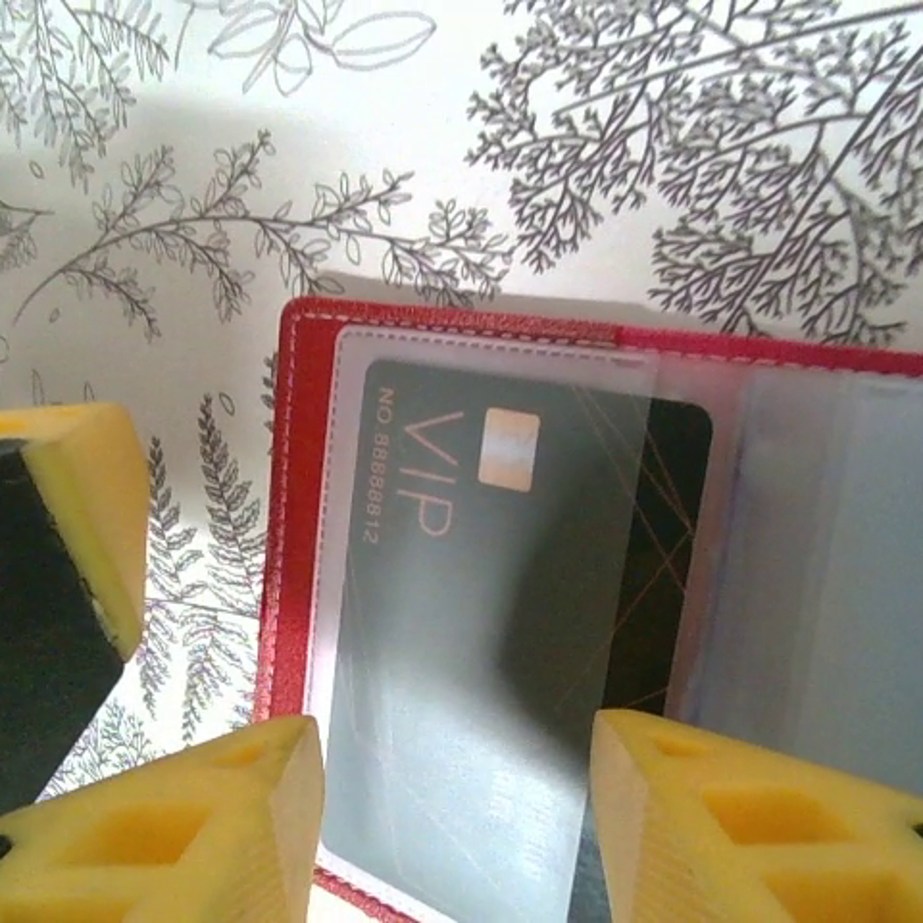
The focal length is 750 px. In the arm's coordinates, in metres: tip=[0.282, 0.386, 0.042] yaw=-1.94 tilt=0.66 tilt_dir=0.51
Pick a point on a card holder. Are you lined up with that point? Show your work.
Card holder: pixel (452, 668)
Where the gripper would land, going straight down: (537, 689)
Offset right in the image ≈ -0.015 m
Offset up in the image ≈ 0.002 m
Image right, in the arm's axes = (cos(yaw), sin(yaw)) = (cos(-1.94), sin(-1.94)) = (-0.361, -0.933)
Image up, in the arm's axes = (-sin(yaw), cos(yaw)) = (0.933, -0.361)
Move = offset right · image right + offset up · image up = -0.015 · (-0.361, -0.933) + 0.002 · (0.933, -0.361) = (0.007, 0.013) m
New position = tip + move = (0.282, 0.386) + (0.007, 0.013) = (0.289, 0.399) m
Distance to move = √(0.007² + 0.013²) = 0.015 m
Lined up (within 0.02 m)? 0.015 < 0.02, so yes
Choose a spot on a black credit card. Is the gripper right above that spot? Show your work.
Black credit card: pixel (525, 510)
Where the gripper would land, going straight down: (537, 689)
Offset right in the image ≈ -0.001 m
Offset up in the image ≈ 0.027 m
Image right, in the arm's axes = (cos(yaw), sin(yaw)) = (cos(-1.94), sin(-1.94)) = (-0.361, -0.933)
Image up, in the arm's axes = (-sin(yaw), cos(yaw)) = (0.933, -0.361)
Move = offset right · image right + offset up · image up = -0.001 · (-0.361, -0.933) + 0.027 · (0.933, -0.361) = (0.026, -0.009) m
New position = tip + move = (0.282, 0.386) + (0.026, -0.009) = (0.308, 0.377) m
Distance to move = √(0.026² + (-0.009)²) = 0.028 m
Lined up (within 0.02 m)? 0.028 ≥ 0.02, so no
